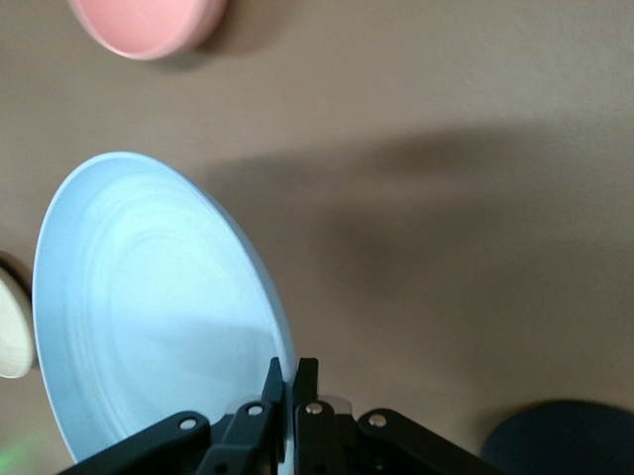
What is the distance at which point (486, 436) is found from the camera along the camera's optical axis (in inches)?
12.57

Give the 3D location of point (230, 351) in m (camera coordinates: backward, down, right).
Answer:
(-0.205, 0.060, -0.048)

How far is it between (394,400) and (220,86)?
31.8 cm

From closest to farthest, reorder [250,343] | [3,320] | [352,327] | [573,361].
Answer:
[250,343]
[573,361]
[352,327]
[3,320]

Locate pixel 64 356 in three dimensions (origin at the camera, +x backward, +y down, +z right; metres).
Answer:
(-0.240, 0.074, -0.161)

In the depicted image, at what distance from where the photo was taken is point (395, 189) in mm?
294

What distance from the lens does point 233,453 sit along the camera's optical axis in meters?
0.090

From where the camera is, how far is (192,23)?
0.893 feet

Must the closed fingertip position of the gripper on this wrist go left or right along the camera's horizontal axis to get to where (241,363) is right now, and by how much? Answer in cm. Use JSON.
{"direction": "left", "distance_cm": 3.0}

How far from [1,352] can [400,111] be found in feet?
2.163

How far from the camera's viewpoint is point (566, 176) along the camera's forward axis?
9.70 inches

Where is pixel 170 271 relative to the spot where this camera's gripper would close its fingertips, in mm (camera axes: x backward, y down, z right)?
(-50, -41, -72)

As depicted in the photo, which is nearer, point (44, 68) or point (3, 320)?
point (44, 68)

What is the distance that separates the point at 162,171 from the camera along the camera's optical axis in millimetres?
180

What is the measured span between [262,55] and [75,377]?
0.267 m

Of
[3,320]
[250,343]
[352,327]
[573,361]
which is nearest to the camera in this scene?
[250,343]

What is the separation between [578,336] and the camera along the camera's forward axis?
27.0cm

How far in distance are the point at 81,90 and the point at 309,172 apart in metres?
0.271

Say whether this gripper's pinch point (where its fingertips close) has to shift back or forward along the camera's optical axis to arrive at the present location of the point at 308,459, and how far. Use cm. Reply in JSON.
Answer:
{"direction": "back", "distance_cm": 7.6}

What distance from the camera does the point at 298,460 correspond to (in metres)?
0.087

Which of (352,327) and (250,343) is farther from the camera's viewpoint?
(352,327)

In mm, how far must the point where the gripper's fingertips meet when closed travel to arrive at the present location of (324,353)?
204

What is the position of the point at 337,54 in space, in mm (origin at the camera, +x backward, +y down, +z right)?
(-283, -137, 13)

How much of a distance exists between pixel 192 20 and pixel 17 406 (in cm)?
69.9

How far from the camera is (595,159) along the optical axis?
23.7cm

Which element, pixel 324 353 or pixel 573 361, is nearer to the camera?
pixel 573 361

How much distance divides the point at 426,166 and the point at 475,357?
15.7cm
